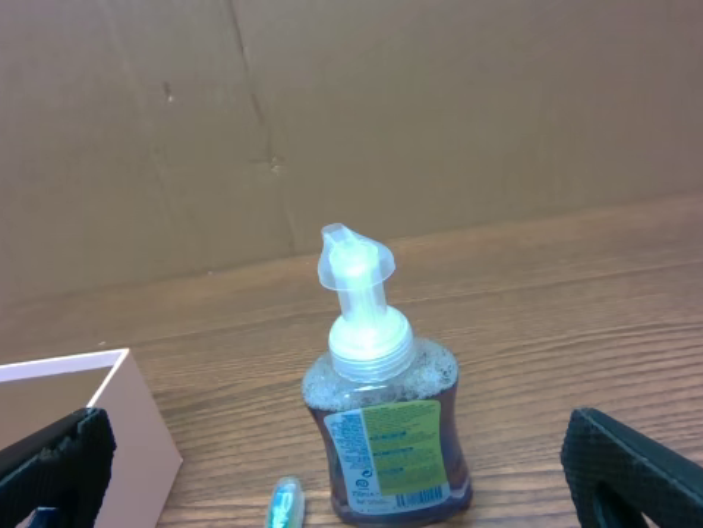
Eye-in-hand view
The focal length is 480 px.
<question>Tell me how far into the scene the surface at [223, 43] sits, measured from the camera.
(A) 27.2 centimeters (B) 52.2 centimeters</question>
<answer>(B)</answer>
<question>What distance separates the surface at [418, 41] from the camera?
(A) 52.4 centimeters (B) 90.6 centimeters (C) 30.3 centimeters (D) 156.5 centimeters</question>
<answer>(A)</answer>
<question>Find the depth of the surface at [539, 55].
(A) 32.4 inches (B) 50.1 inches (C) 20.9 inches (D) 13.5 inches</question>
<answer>(C)</answer>
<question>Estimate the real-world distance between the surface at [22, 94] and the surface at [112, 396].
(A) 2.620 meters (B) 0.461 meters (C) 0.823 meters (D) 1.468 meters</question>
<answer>(B)</answer>
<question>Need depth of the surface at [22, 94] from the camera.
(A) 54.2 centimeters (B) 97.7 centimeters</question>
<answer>(A)</answer>
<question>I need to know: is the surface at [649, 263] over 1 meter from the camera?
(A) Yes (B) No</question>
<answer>(B)</answer>
